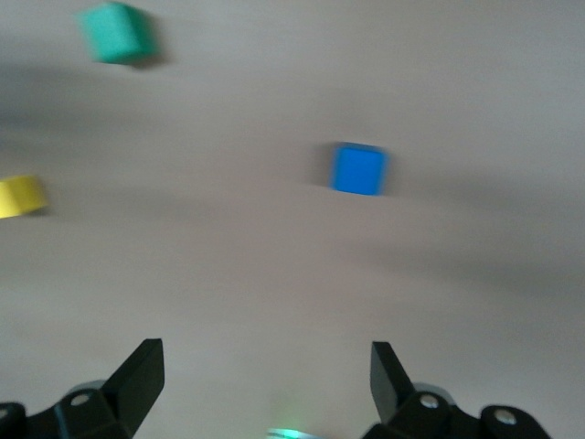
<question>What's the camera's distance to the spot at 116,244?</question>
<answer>21.1 inches.</answer>
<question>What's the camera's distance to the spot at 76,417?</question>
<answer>3.9 inches.</answer>
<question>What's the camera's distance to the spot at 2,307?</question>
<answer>24.4 inches.</answer>
